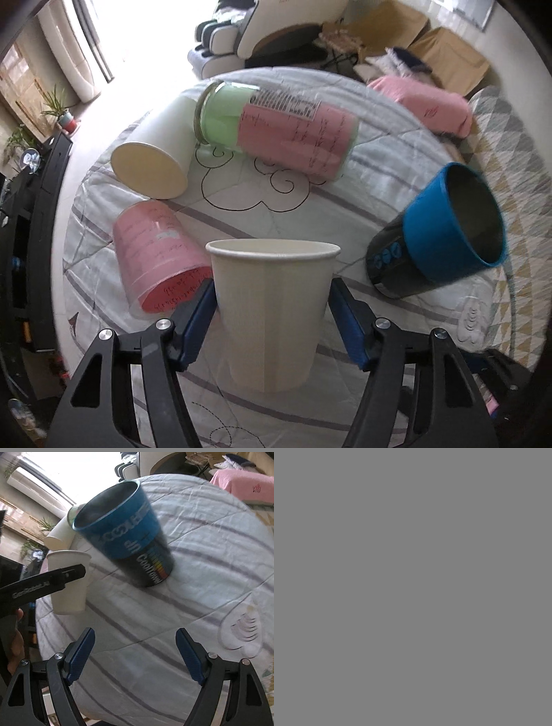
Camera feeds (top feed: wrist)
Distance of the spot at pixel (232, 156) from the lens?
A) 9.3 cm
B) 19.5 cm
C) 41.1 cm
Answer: B
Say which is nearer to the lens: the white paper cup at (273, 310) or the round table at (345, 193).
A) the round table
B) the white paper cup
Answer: B
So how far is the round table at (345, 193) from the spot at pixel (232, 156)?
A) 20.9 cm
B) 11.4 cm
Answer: B
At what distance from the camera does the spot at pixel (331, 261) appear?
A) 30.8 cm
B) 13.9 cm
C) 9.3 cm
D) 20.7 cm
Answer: C
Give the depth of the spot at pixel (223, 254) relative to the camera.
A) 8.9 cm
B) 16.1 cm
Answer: A
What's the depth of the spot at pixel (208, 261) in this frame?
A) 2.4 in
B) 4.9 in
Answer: B
